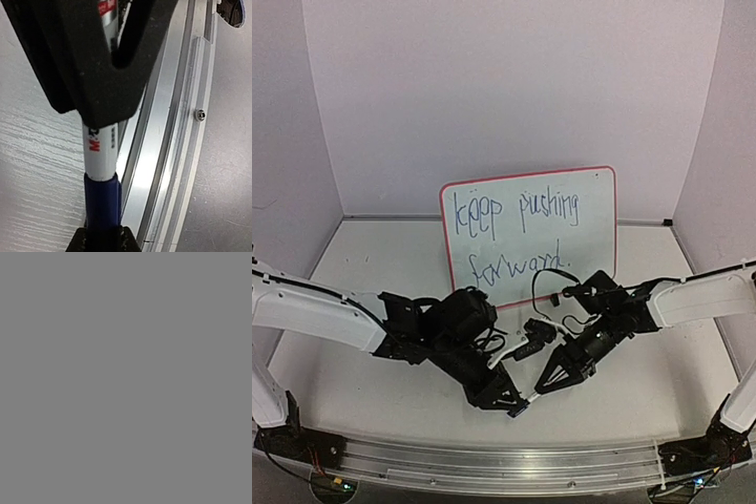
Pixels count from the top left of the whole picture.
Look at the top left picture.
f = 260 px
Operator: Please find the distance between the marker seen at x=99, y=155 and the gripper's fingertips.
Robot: About 4.3 centimeters.
